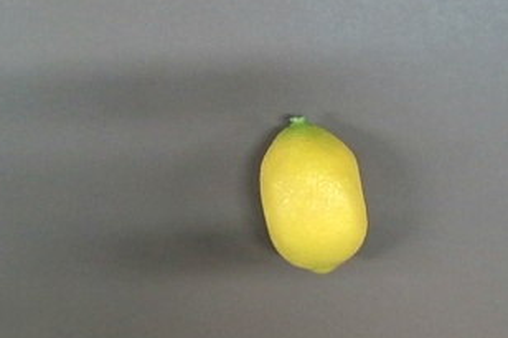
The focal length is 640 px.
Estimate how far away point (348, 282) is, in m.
0.42
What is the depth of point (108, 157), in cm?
40.2
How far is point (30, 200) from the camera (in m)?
0.41
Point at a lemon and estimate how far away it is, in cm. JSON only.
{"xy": [314, 208], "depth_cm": 35.8}
